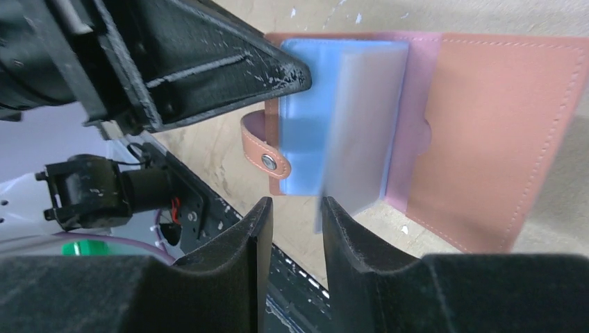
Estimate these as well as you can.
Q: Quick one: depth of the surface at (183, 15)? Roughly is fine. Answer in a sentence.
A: I'd estimate 14 centimetres.
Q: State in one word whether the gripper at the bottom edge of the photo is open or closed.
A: Open
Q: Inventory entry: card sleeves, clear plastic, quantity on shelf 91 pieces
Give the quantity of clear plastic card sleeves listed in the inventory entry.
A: 91 pieces
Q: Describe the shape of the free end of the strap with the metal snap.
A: The end of the strap is rounded.
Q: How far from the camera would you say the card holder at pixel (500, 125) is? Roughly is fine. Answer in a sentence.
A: It's 13 centimetres away.
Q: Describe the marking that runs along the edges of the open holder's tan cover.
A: a line of light stitching
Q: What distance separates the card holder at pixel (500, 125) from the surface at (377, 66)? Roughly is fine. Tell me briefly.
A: Approximately 6 centimetres.
